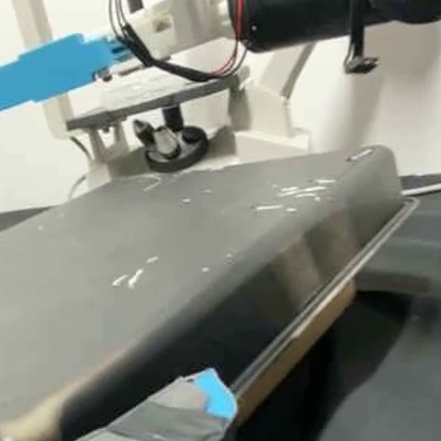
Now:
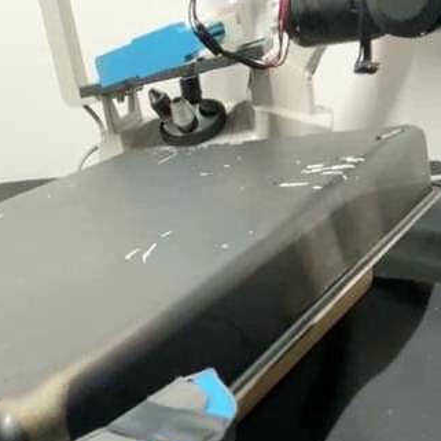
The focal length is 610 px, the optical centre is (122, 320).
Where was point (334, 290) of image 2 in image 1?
[313, 305]
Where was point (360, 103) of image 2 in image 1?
[335, 124]
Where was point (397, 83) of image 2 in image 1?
[371, 102]
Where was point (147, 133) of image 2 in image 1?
[133, 162]
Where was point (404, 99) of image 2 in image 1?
[377, 118]
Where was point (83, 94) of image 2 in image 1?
[69, 127]
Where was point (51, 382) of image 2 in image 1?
[46, 404]
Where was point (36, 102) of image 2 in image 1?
[25, 135]
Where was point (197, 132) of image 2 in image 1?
[180, 158]
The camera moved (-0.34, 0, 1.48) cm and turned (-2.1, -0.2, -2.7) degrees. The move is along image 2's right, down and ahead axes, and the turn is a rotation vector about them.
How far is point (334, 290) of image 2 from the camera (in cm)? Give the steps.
Same point in image 1: (313, 305)
Lens distortion: small
Corrected for the turn = (313, 305) rotated by (2.1, 0.2, 2.7) degrees = (317, 292)
Shift in x = 317 - 334 = -17 px
Pixels from centre = 317 - 122 = 195 px
Depth = (focal length * move right - pixels from centre * move ahead) / shift = (610 * (-0.34) - 195 * 1.48) / (-17) = (-207.4 - 288.6) / (-17) = -496 / (-17) = 29.2 cm
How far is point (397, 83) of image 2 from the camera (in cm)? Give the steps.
Same point in image 1: (371, 102)
Lens distortion: too large to triangulate
Depth by eye ≈ 66.4 cm
